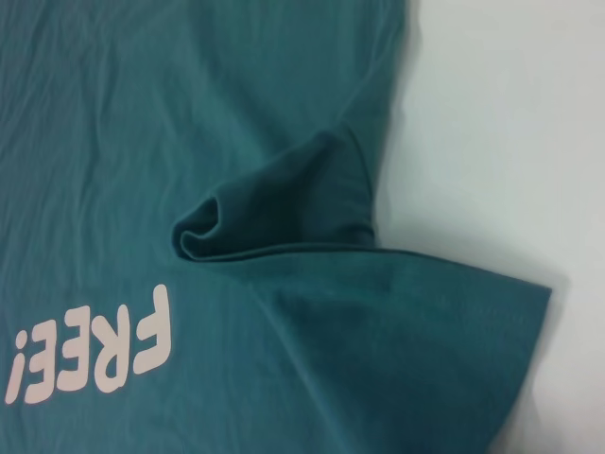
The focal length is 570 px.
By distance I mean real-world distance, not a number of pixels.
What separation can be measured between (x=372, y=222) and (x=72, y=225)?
0.256 metres

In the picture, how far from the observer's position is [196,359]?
303 mm

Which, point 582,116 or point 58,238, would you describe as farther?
point 58,238

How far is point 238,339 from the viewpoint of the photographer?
28.8 cm

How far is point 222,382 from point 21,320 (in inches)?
8.63

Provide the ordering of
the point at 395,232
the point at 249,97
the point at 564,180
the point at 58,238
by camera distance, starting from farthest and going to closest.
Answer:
1. the point at 58,238
2. the point at 249,97
3. the point at 395,232
4. the point at 564,180

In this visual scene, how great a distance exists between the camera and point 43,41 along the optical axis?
0.543m

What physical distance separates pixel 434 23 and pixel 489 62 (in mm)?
39

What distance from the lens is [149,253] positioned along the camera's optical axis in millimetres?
353

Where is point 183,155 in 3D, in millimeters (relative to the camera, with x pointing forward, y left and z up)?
(358, 77, 47)

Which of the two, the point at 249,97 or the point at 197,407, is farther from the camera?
the point at 249,97

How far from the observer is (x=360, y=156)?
0.860ft

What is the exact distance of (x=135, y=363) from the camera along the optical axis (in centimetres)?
33.2

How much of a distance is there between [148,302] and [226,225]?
12.7 centimetres

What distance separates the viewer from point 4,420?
403 millimetres

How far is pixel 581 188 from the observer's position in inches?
8.17

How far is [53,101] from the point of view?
494 millimetres

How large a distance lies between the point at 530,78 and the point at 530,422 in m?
0.131

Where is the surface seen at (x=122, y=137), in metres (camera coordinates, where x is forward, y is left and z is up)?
(0.410, 0.132, 0.066)

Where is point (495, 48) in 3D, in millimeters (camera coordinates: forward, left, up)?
(245, -80, 77)

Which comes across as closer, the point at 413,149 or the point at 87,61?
the point at 413,149

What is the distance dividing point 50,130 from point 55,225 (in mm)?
97

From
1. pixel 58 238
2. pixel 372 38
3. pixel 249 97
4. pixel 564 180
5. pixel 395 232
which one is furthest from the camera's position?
pixel 58 238
